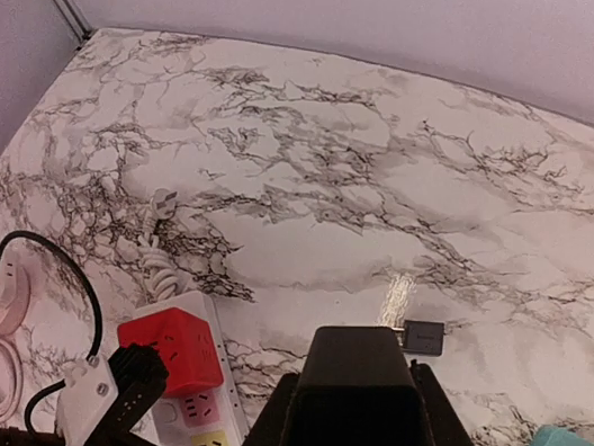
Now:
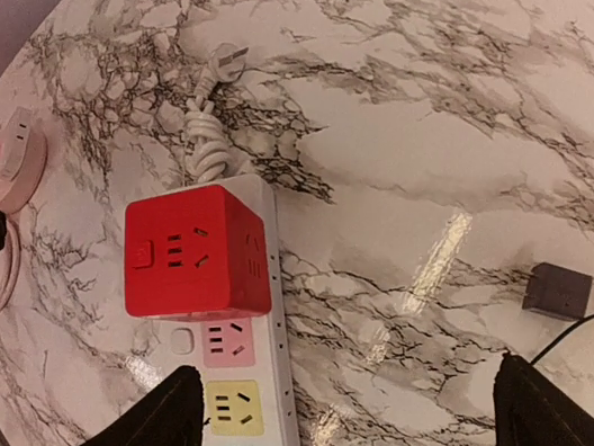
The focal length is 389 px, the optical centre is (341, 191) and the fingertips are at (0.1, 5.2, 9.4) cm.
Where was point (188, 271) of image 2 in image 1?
[165, 365]
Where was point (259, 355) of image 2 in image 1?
[221, 413]
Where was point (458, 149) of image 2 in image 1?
[338, 248]
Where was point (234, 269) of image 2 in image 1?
[194, 359]
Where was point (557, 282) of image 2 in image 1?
[416, 332]
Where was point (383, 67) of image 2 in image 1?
[277, 192]
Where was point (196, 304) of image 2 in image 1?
[173, 387]
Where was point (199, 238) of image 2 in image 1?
[169, 342]
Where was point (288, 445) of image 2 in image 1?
out of view
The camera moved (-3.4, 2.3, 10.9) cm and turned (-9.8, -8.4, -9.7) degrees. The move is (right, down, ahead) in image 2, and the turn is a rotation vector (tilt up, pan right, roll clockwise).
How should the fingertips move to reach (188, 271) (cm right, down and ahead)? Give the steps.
In image 1: (165, 365)
Lens distortion: too large to triangulate
Estimated depth ≈ 16.5 cm
Right of the camera ≈ -7.0 cm
Down from the camera ≈ 3.6 cm
From the fingertips = (right, down, depth) - fingertips = (-7.0, 3.6, 16.5) - (0.1, 5.2, 9.4) = (-7.1, -1.6, 7.1) cm
Between the fingers? no
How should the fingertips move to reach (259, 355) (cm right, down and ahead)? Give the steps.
In image 1: (221, 413)
Lens distortion: too large to triangulate
Estimated depth ≈ 20.4 cm
Right of the camera ≈ -4.7 cm
Down from the camera ≈ 9.3 cm
From the fingertips = (right, down, depth) - fingertips = (-4.7, 9.3, 20.4) - (0.1, 5.2, 9.4) = (-4.8, 4.1, 11.0) cm
Between the fingers? no
